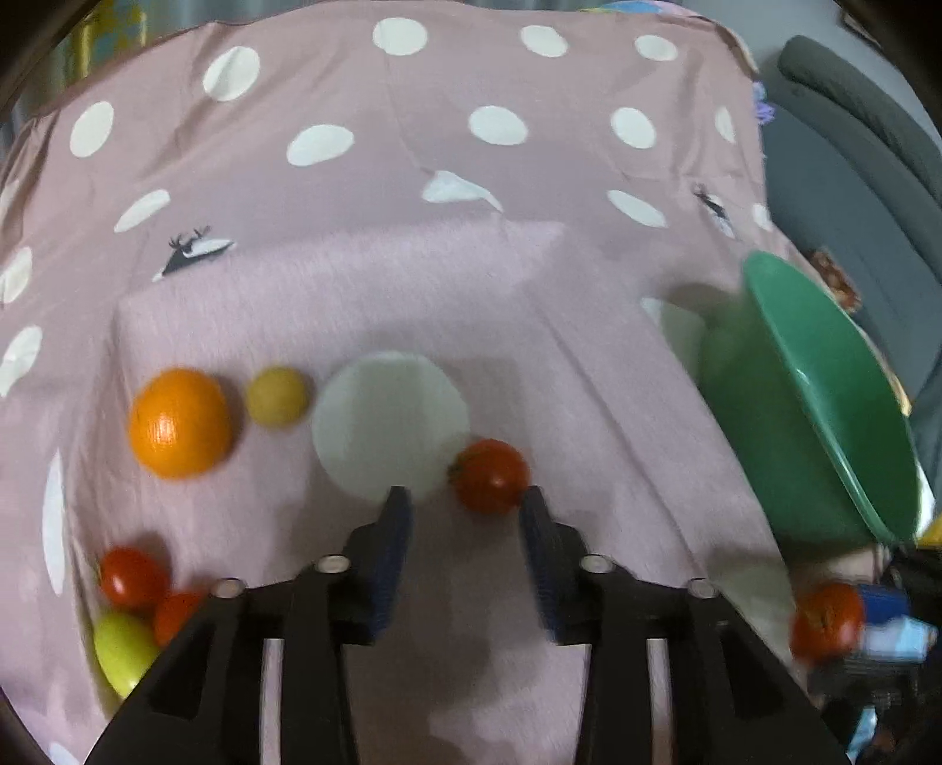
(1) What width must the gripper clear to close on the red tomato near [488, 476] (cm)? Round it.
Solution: My estimate is 3 cm.
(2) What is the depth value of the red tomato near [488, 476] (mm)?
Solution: The camera is 123 mm from the red tomato near [488, 476].
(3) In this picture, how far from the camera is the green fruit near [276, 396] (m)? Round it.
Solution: I'd say 0.13 m.
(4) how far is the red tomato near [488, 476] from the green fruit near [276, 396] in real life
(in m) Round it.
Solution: I'd say 0.09 m.
